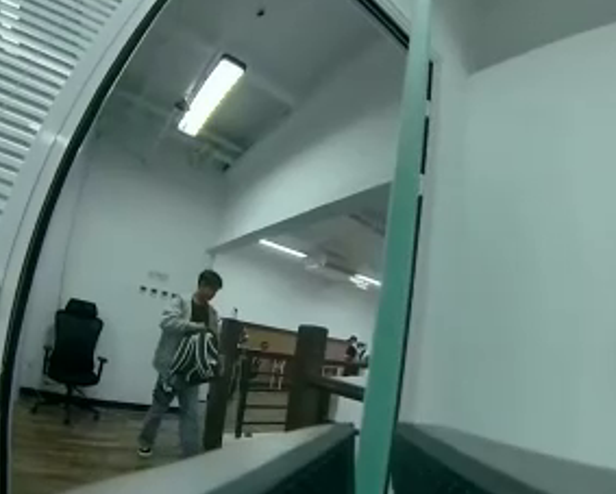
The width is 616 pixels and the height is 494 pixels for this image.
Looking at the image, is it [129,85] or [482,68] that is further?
[129,85]

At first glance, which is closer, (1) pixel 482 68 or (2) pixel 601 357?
(2) pixel 601 357

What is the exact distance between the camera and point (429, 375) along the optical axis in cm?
73.8

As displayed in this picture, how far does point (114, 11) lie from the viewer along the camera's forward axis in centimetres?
45.1

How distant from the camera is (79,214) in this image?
2952mm

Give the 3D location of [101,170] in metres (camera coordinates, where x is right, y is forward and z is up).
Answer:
(-2.066, 3.112, 0.759)

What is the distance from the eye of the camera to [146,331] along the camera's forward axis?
3198 millimetres

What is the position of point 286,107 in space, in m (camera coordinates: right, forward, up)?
(-0.225, 2.949, 1.274)

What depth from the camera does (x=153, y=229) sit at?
11.047 feet

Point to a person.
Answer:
[173, 344]

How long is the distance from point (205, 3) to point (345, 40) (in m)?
1.063

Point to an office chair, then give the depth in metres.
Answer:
(77, 353), 2.450 metres

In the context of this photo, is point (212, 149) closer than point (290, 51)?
No

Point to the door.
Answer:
(401, 153)

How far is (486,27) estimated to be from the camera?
1.136m

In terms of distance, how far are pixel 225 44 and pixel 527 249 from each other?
105.27 inches

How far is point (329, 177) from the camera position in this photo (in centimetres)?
205.0

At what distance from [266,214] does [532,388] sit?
2.284 metres

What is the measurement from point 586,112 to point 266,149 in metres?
2.700

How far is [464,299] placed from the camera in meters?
0.868
